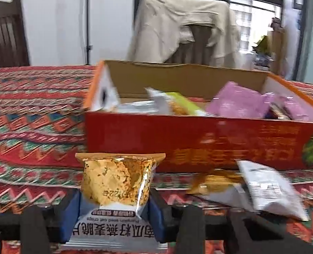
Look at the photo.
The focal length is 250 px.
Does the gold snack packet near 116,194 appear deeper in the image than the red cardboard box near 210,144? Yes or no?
no
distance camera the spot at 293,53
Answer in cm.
The camera is 324.6 cm from the spot at 293,53.
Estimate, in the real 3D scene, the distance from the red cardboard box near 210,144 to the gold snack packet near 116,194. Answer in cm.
Best guess: 14.5 cm.
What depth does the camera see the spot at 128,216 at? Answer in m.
It's 0.129 m away.
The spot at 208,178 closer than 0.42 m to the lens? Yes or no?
yes
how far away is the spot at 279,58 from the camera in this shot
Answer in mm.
The depth is 3660 mm.
